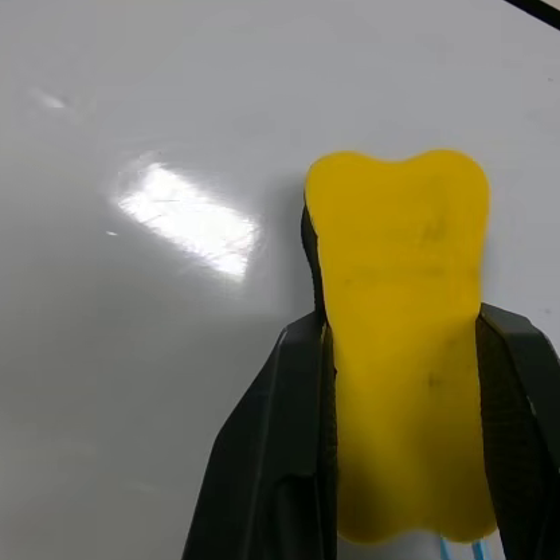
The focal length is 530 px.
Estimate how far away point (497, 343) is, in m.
0.082
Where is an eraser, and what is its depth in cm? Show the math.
Location: (402, 361)
Endpoints: (396, 161), (404, 532)
Span in the image = √((404 - 396)² + (532 - 161)²) = 371 px
Real span ≈ 6.5 cm
Depth = focal length × real span / span in the image = 530 × 6.5 / 371 = 9.3 cm
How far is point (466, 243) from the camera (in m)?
0.097
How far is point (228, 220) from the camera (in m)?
0.115
